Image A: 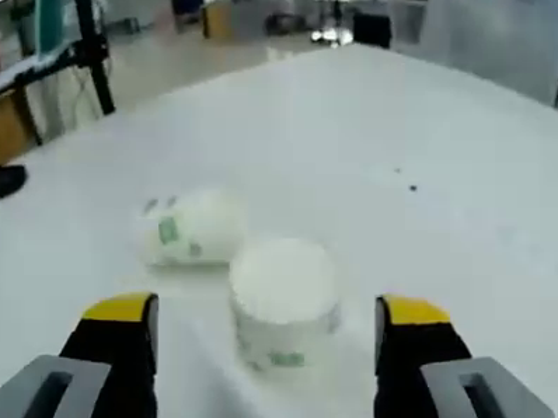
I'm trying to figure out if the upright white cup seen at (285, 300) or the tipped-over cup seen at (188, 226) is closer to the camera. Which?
the upright white cup
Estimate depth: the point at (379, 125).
about 41 centimetres
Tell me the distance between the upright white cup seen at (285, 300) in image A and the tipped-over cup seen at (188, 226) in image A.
about 10 centimetres
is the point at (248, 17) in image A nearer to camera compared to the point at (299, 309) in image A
nope
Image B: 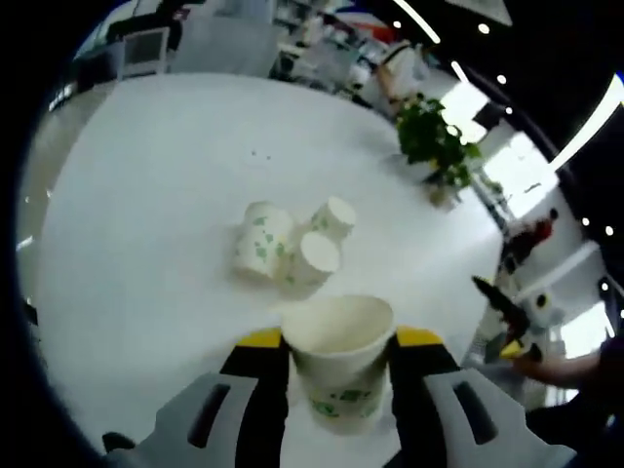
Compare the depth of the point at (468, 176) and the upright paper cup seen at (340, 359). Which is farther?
the point at (468, 176)
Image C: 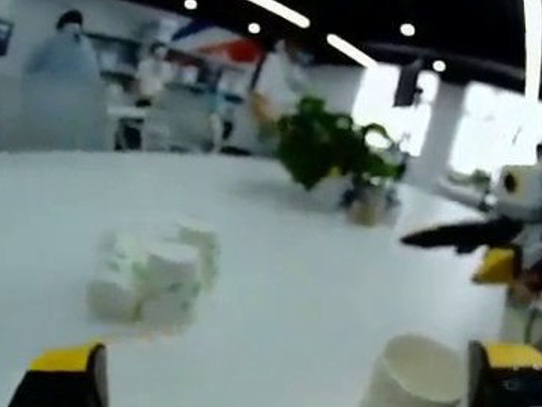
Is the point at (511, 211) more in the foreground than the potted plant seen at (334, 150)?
yep
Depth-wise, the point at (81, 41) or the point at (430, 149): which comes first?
the point at (81, 41)
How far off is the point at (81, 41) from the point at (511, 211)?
about 260 centimetres
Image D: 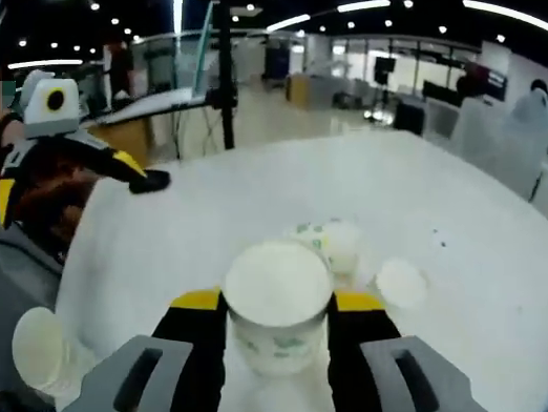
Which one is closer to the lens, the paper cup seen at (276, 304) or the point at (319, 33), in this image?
the paper cup seen at (276, 304)
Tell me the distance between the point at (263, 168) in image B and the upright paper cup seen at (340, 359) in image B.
about 38 centimetres
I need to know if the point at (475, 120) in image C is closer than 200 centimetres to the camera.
nope
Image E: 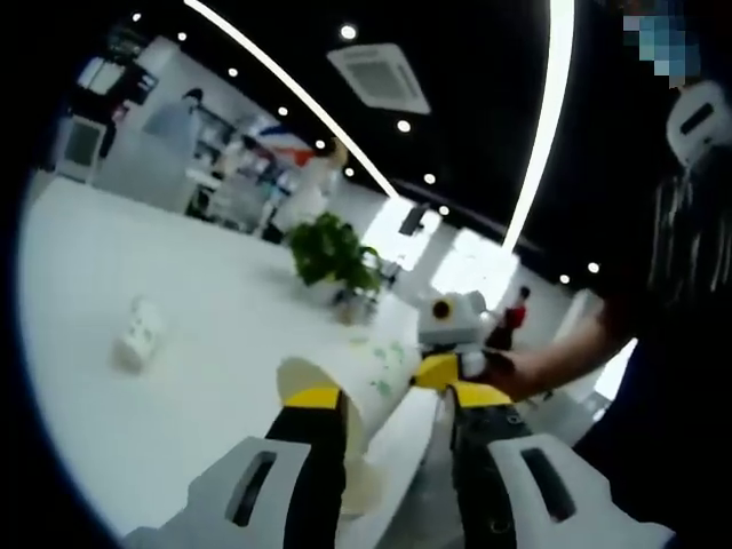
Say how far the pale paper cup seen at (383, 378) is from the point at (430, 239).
about 542 centimetres
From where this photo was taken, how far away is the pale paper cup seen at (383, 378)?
about 13 centimetres
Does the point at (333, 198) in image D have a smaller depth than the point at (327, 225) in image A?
nope
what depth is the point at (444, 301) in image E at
about 28 centimetres
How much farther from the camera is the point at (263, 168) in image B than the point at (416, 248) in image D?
8 centimetres
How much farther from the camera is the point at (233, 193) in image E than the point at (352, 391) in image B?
197 centimetres
